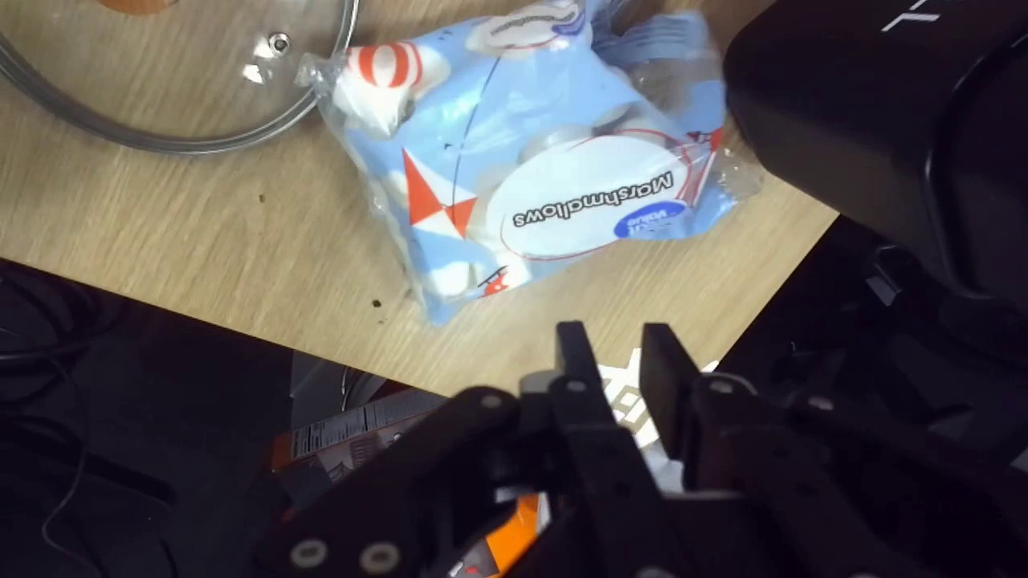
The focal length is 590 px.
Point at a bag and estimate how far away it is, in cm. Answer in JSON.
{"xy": [474, 105], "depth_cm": 27.3}
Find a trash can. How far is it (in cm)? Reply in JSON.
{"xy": [835, 113], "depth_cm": 25.8}
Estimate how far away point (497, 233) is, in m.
0.311
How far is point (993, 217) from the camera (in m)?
0.207
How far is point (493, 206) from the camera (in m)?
0.301
